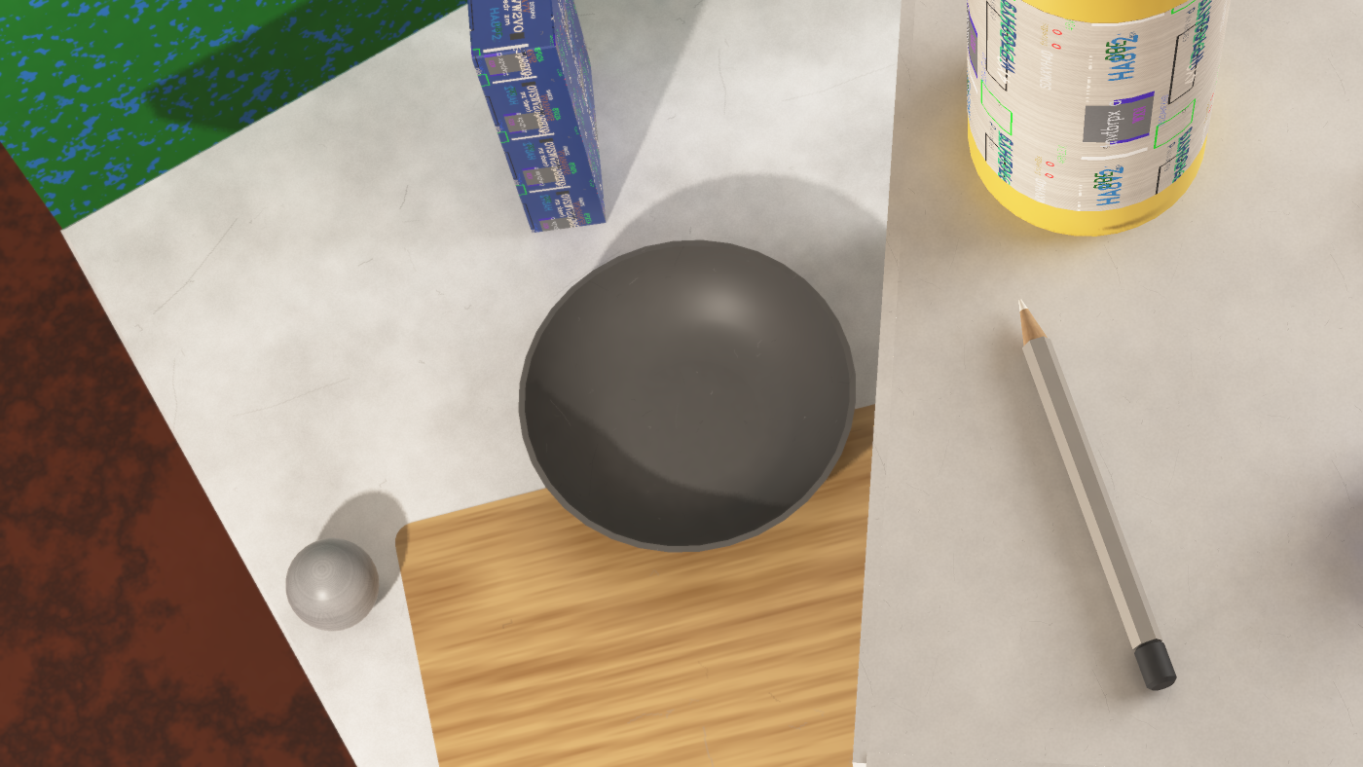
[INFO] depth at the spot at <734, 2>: 136 centimeters
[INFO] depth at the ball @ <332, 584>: 121 centimeters
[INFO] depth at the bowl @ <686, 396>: 127 centimeters
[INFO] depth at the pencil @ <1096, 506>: 67 centimeters
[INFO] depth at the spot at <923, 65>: 73 centimeters
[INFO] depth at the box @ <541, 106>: 120 centimeters
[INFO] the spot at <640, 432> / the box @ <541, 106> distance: 17 centimeters
